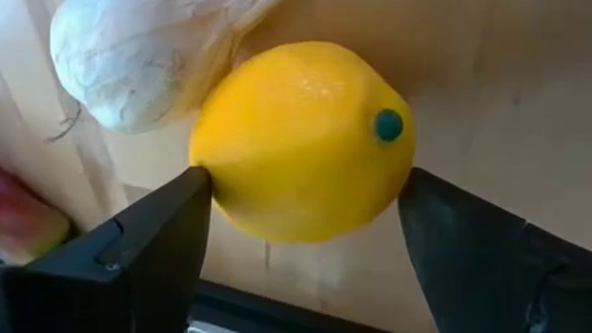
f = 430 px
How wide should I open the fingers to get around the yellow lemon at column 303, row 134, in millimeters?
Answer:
around 48 millimeters
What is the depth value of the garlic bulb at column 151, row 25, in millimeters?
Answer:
around 102 millimeters
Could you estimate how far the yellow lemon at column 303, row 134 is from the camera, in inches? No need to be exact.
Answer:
around 4 inches
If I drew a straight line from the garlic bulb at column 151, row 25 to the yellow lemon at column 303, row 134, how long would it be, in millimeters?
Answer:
around 45 millimeters
